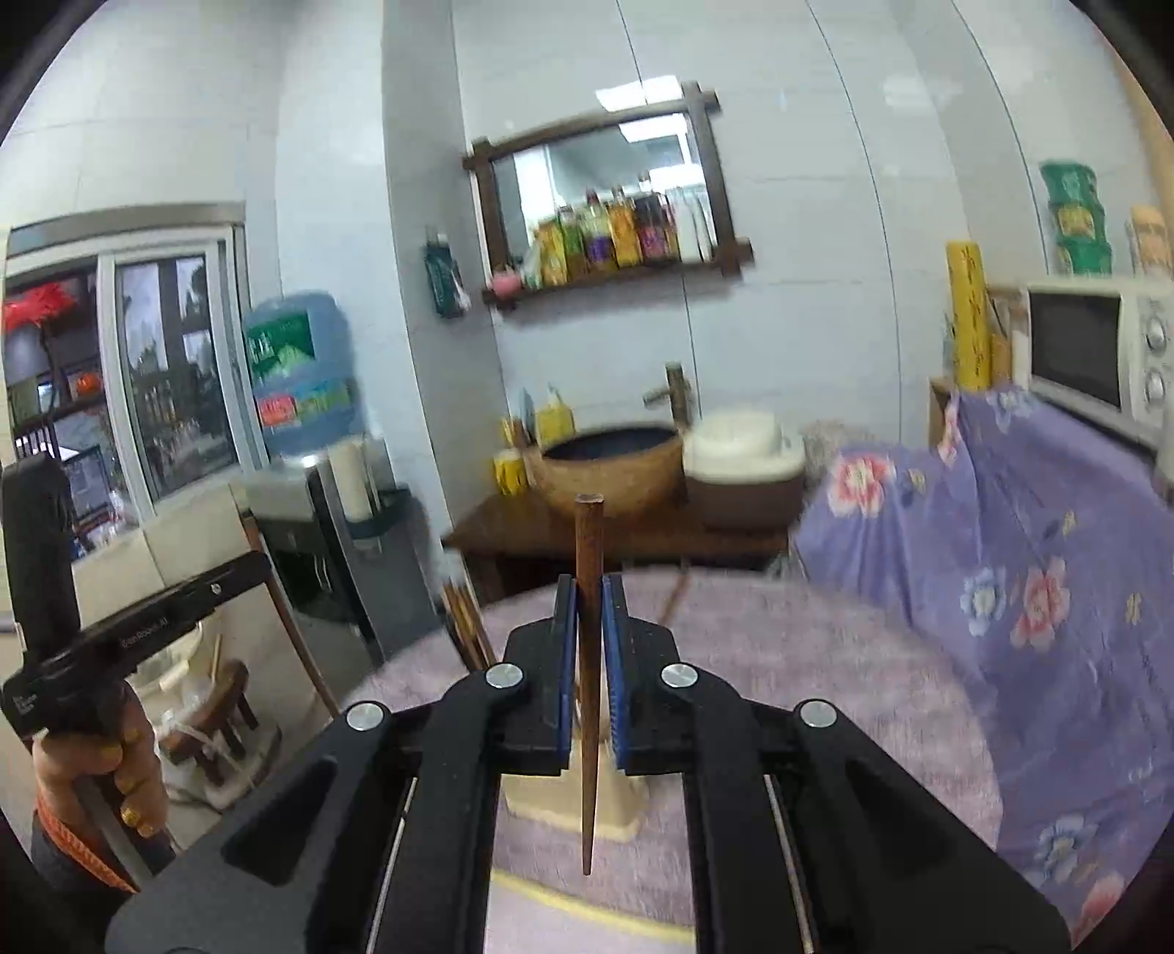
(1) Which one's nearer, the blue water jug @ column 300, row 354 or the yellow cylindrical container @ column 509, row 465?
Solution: the blue water jug
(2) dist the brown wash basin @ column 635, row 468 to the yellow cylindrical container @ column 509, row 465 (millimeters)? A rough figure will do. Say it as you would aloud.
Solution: four hundred eighty-five millimetres
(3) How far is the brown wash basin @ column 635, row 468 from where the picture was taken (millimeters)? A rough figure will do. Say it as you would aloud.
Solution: nine hundred fourteen millimetres
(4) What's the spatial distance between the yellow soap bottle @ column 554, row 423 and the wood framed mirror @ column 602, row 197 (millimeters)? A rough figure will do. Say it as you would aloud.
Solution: six hundred seventy-three millimetres
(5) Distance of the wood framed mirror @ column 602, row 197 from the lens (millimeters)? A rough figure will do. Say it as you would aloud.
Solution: one thousand eighty-five millimetres
